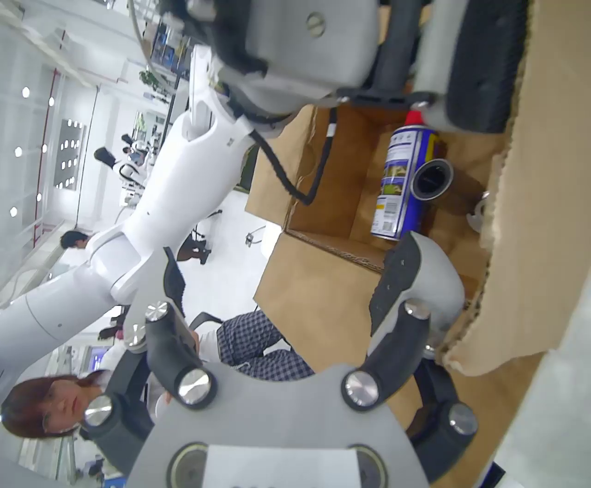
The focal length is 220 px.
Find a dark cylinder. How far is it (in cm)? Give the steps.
Location: (431, 178)
Endpoints: (417, 170), (474, 207)
Apparent size = √((474 - 417)² + (207 - 170)²) = 68 px
Physical size ≈ 8.6 cm
Distance = focal length × physical size / apparent size = 220 × 8.6 / 68 = 27.8 cm
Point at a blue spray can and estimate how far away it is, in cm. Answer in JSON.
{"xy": [406, 180], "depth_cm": 28.8}
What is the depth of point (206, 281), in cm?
284.1
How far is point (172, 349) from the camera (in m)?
0.068
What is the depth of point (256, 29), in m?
0.079
